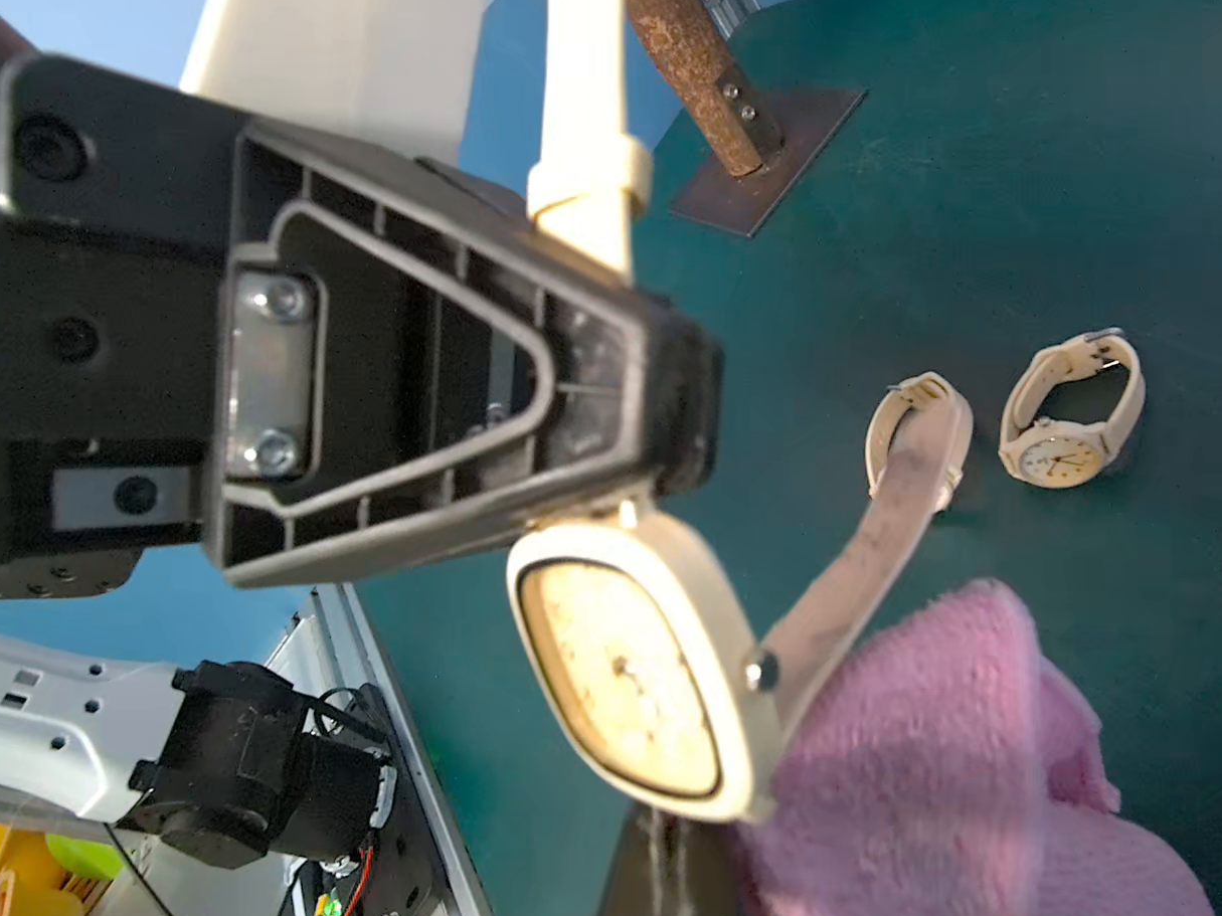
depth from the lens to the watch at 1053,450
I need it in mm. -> About 276 mm.
